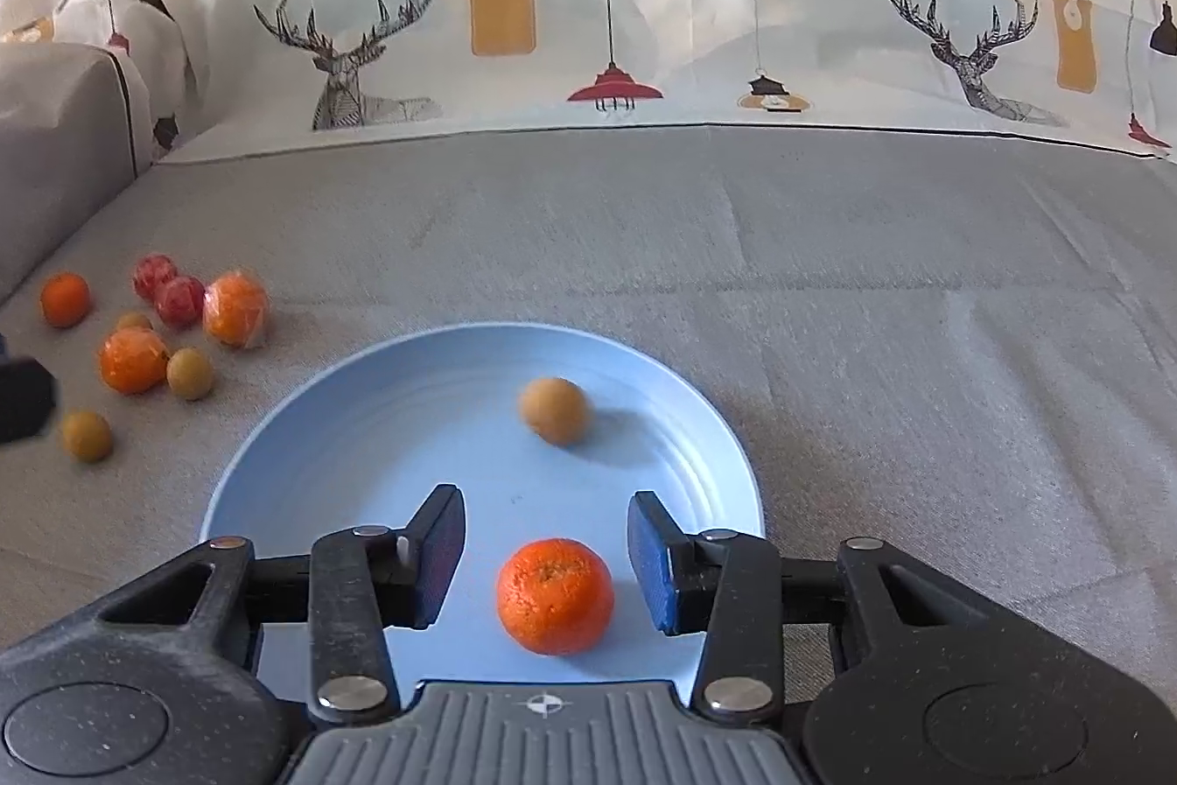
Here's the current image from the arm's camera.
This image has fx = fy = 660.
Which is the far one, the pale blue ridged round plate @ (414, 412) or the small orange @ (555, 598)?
The pale blue ridged round plate, it's more distant.
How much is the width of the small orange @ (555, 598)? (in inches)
Best guess: 1.4 inches.
